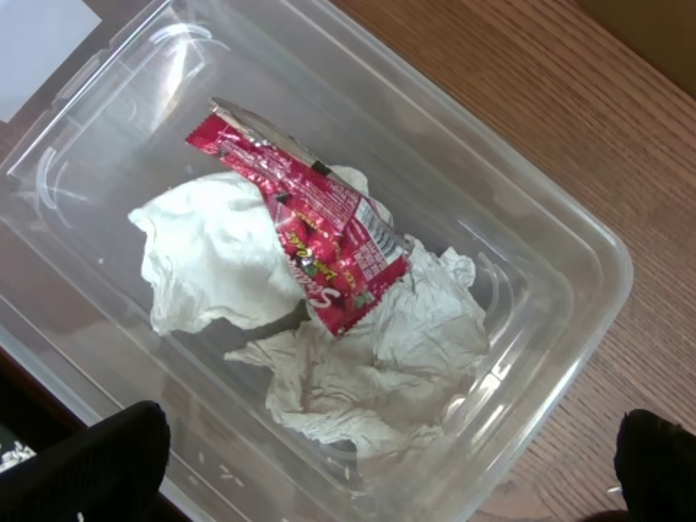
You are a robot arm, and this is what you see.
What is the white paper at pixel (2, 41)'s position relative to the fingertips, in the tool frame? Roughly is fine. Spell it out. Twenty centimetres to the left, seven centimetres up, twenty centimetres forward
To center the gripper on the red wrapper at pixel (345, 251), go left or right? Left
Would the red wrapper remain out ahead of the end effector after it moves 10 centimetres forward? Yep
